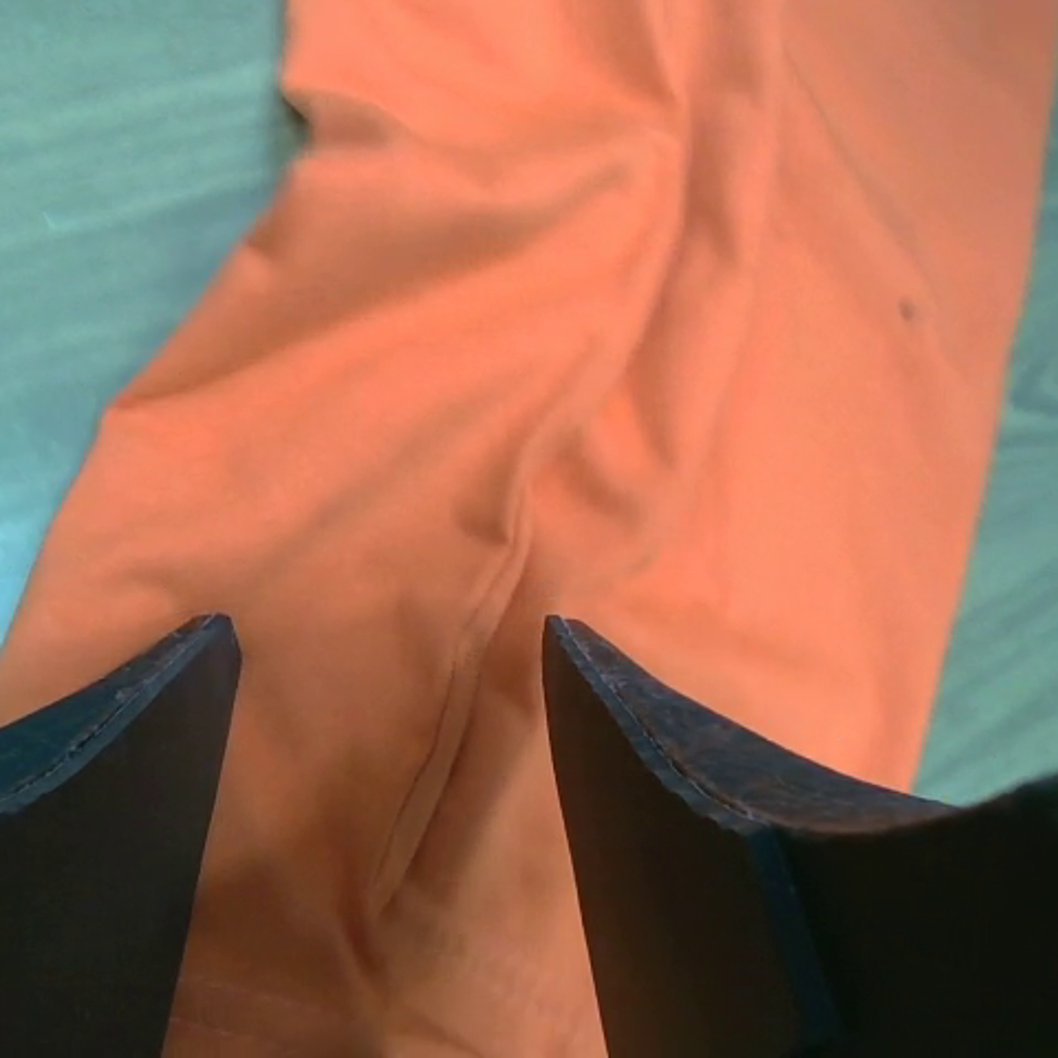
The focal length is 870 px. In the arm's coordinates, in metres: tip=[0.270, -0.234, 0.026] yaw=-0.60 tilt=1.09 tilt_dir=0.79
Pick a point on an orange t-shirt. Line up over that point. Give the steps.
Orange t-shirt: pixel (613, 320)
Going straight down, the gripper lands at: (371, 638)
Error right in the image ~ 0.050 m
Error up in the image ~ 0.066 m
Image right, in the arm's axes = (cos(yaw), sin(yaw)) = (cos(-0.60), sin(-0.60)) = (0.825, -0.565)
Image up, in the arm's axes = (-sin(yaw), cos(yaw)) = (0.565, 0.825)
Move = error right * image right + error up * image up = 0.050 * (0.825, -0.565) + 0.066 * (0.565, 0.825) = (0.079, 0.026) m
Target = tip + move = (0.270, -0.234) + (0.079, 0.026) = (0.349, -0.208) m
Distance to move = sqrt(0.079**2 + 0.026**2) = 0.083 m
Lined up before the move (within 0.02 m)? 0.083 >= 0.02, so no
